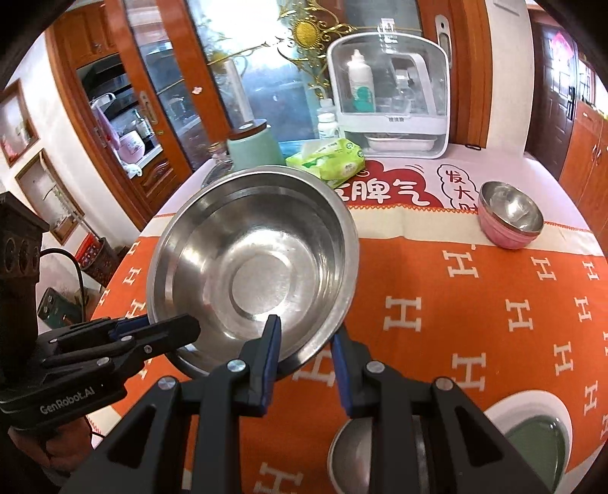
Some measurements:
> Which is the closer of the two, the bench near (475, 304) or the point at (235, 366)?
The point at (235, 366).
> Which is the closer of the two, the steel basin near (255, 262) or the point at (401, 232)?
The steel basin near (255, 262).
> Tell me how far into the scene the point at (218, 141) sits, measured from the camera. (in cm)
Around 62.2 centimetres.
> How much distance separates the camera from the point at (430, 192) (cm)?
Around 37.4 centimetres.
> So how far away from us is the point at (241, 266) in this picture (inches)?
Around 7.3 inches.
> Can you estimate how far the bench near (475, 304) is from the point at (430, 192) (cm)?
Around 23.4 centimetres.
